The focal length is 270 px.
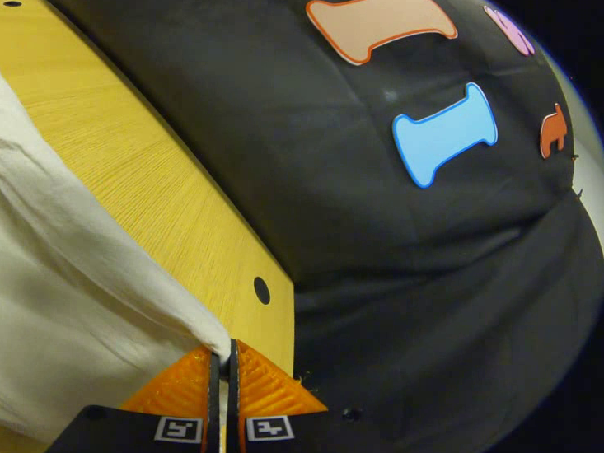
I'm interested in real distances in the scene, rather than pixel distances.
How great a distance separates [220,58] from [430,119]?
387 millimetres

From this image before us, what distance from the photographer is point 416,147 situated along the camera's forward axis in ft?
1.416

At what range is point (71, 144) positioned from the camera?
181mm

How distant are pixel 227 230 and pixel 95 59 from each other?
17.81 inches

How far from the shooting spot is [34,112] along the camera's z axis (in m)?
0.138

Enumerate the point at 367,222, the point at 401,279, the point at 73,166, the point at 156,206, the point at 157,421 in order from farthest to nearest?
1. the point at 401,279
2. the point at 367,222
3. the point at 156,206
4. the point at 73,166
5. the point at 157,421

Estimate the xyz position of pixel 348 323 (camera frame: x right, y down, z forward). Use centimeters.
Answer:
(16.1, 32.9, 76.1)

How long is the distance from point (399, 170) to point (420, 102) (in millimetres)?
152

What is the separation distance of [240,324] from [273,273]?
0.222 meters

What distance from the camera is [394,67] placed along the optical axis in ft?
1.216

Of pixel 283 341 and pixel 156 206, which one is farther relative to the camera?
pixel 283 341

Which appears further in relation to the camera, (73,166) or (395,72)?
(395,72)

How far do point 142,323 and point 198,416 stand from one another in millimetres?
101

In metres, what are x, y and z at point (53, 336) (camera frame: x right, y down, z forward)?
(-0.137, 0.075, 0.088)

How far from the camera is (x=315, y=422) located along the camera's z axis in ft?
0.201

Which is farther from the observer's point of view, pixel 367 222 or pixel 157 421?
pixel 367 222

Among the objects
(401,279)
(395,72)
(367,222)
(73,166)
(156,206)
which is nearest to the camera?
(73,166)

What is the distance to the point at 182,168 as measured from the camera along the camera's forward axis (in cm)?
39.0

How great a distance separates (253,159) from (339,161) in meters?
0.150

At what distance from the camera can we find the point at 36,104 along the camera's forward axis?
0.142 m

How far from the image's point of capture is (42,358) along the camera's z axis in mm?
73

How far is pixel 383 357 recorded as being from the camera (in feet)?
2.223

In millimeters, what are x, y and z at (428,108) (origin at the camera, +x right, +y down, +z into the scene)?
(252, -236, 401)
